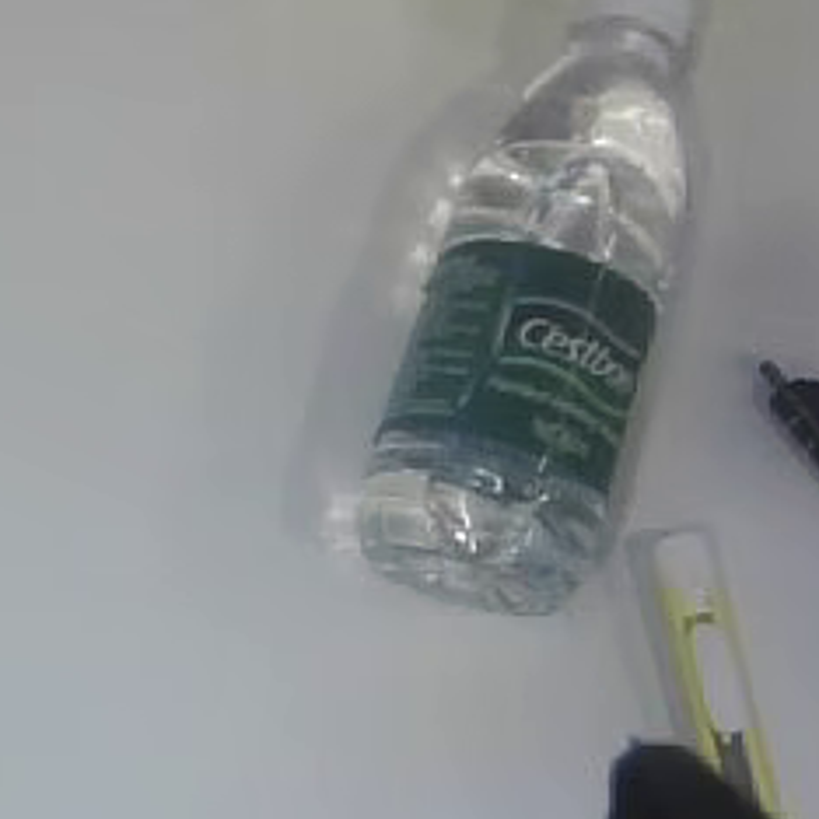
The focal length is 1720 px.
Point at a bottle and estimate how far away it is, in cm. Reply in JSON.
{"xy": [484, 509], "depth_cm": 41.9}
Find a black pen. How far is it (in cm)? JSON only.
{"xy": [803, 404], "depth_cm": 46.4}
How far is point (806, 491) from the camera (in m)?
0.47
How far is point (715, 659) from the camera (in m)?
0.45
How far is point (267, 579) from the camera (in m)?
0.47
